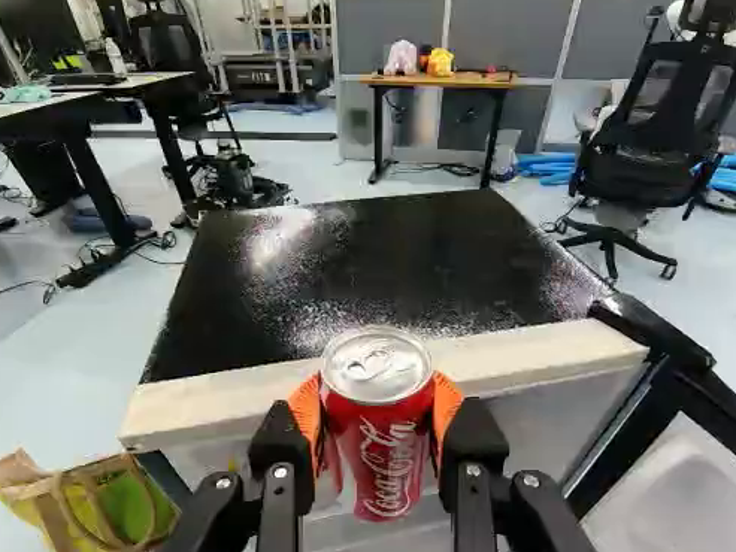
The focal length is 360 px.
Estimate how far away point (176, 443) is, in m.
0.259
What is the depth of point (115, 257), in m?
1.902
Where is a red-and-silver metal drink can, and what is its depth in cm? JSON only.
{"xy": [378, 369], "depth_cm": 17.4}
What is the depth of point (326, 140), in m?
3.786
